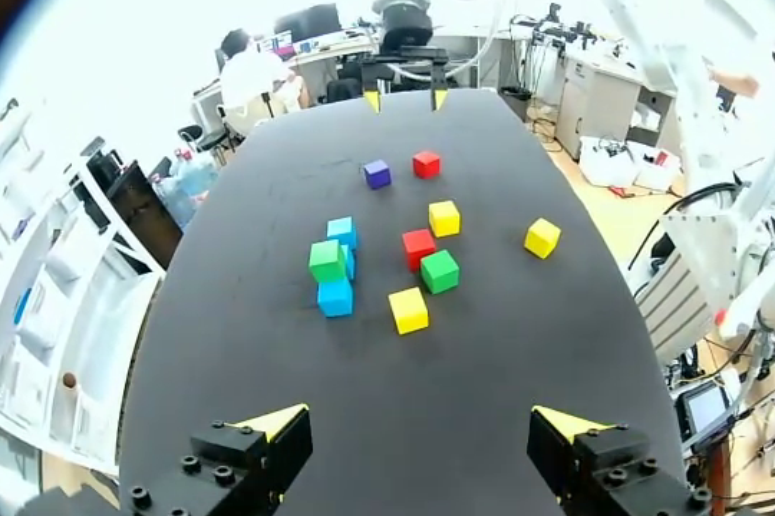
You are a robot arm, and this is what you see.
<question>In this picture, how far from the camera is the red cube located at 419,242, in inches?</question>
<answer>12.9</answer>
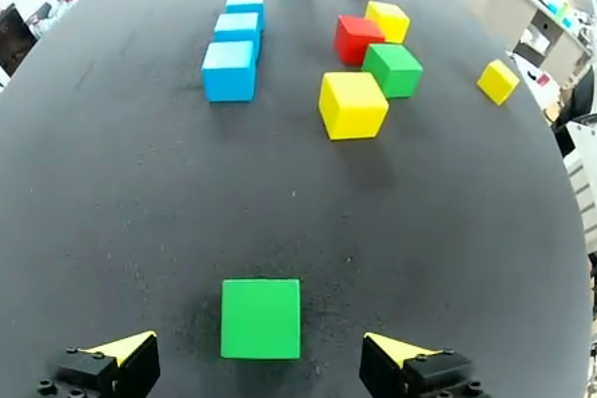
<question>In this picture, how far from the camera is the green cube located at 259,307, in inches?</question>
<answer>4.2</answer>
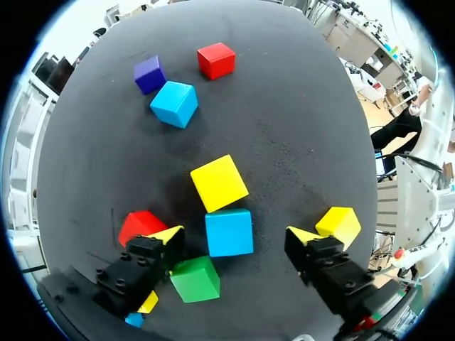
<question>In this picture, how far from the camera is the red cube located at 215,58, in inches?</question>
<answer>4.6</answer>
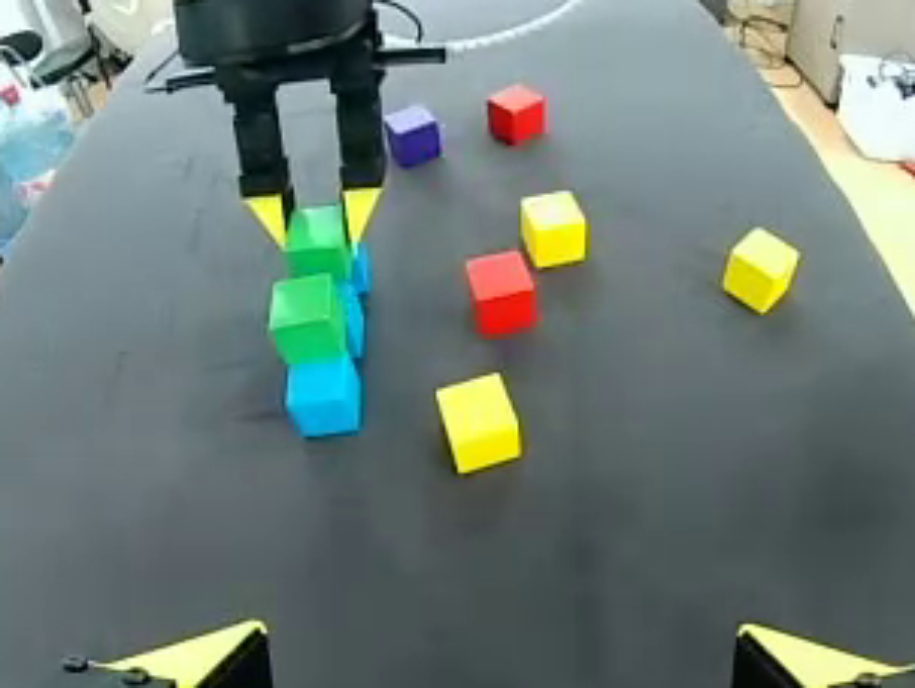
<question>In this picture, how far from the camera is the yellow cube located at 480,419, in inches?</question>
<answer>11.2</answer>
